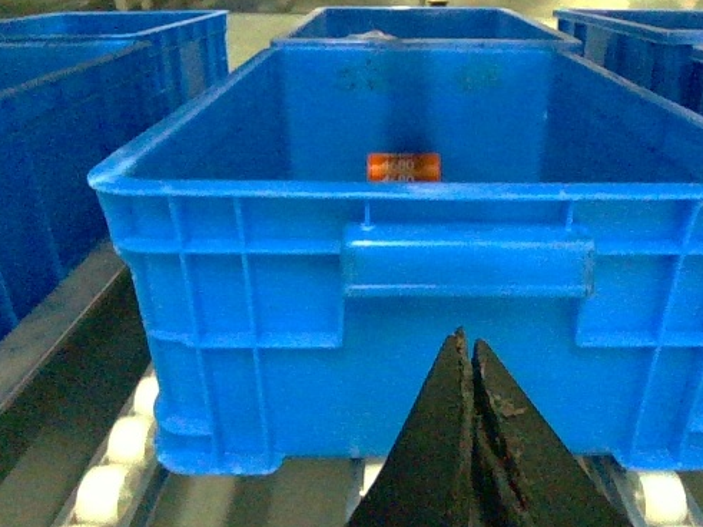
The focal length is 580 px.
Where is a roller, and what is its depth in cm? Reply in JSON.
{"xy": [660, 496], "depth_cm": 29.4}
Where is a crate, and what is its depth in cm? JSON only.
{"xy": [299, 285], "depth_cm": 25.4}
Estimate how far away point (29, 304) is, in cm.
41.4
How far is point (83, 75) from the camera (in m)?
0.50
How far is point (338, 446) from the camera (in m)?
0.30
